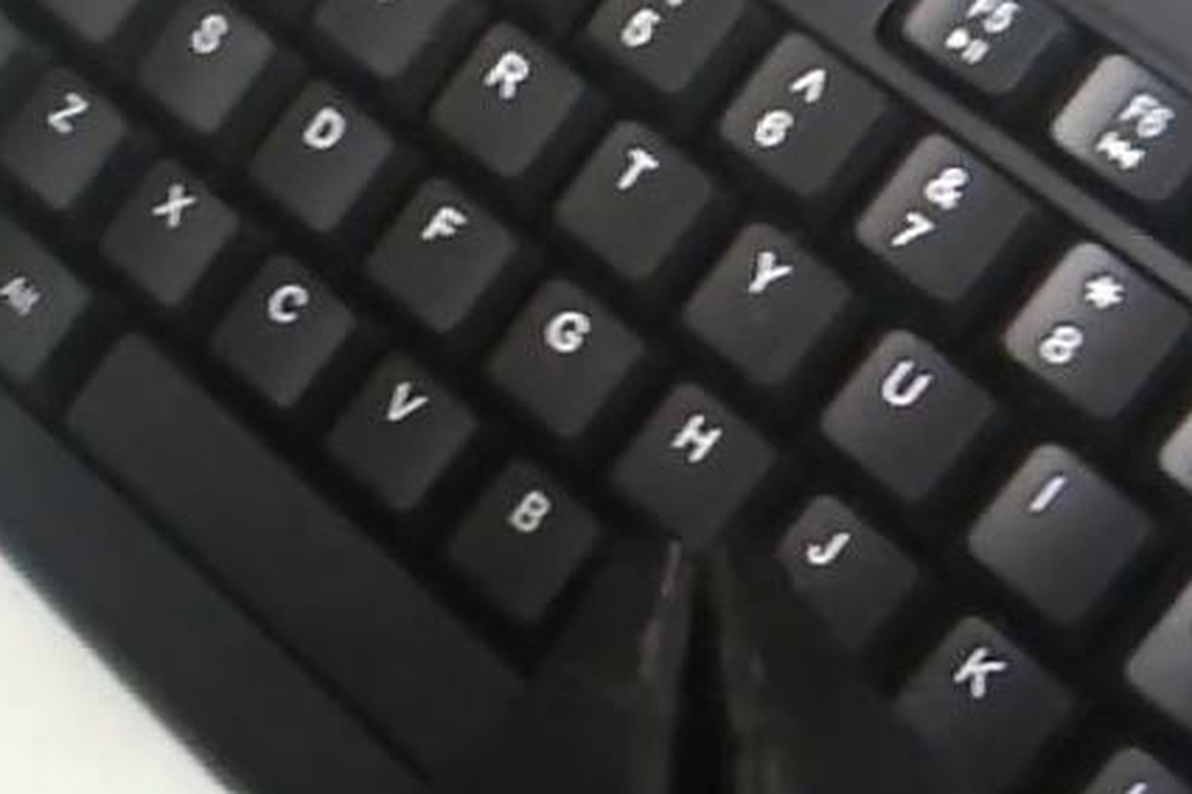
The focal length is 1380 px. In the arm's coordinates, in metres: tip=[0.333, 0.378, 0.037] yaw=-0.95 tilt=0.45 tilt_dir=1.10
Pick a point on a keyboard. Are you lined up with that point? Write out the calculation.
Keyboard: at (385, 155)
Going straight down, the gripper lands at: (748, 648)
Offset right in the picture ≈ -0.045 m
Offset up in the picture ≈ 0.054 m
Picture right, in the arm's axes = (cos(yaw), sin(yaw)) = (cos(-0.95), sin(-0.95)) = (0.582, -0.813)
Picture up, in the arm's axes = (-sin(yaw), cos(yaw)) = (0.813, 0.582)
Move = offset right * picture right + offset up * picture up = -0.045 * (0.582, -0.813) + 0.054 * (0.813, 0.582) = (0.018, 0.068) m
Goal = tip + move = (0.333, 0.378) + (0.018, 0.068) = (0.351, 0.446) m
Distance to move = sqrt(0.018^2 + 0.068^2) = 0.070 m
Lined up (within 0.02 m)? 0.070 >= 0.02, so no
